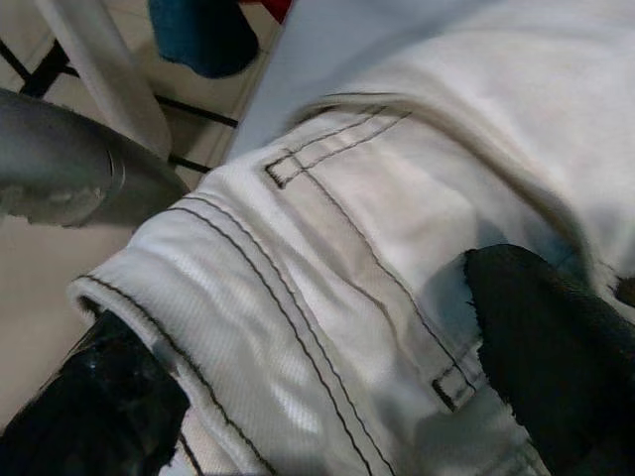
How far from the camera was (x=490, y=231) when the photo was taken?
101 millimetres

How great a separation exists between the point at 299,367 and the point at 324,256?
2.5cm

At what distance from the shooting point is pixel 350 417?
84mm

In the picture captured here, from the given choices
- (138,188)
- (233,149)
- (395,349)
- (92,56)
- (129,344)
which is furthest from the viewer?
(92,56)

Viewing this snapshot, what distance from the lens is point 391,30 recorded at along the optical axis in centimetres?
16.7

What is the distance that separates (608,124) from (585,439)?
3.06 inches

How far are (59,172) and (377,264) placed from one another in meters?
0.339

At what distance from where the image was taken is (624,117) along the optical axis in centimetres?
10.0

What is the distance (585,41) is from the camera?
0.104 meters

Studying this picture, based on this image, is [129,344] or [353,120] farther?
[353,120]

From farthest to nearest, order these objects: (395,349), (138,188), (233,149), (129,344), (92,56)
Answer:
(92,56)
(138,188)
(233,149)
(395,349)
(129,344)

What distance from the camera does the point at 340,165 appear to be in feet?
0.331

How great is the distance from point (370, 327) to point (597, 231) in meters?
0.061

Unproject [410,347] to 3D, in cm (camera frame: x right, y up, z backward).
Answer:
(2.2, -2.7, -9.3)

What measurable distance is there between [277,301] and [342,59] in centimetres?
11.8

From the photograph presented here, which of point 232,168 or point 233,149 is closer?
point 232,168

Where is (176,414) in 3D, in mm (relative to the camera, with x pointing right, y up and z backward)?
(-22, -29, -63)

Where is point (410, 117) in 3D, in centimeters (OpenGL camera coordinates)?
(2.5, 3.1, -10.7)

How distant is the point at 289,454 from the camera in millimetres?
71

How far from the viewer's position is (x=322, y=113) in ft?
0.375

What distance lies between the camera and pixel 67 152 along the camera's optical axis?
1.116 ft

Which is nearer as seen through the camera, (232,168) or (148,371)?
(148,371)
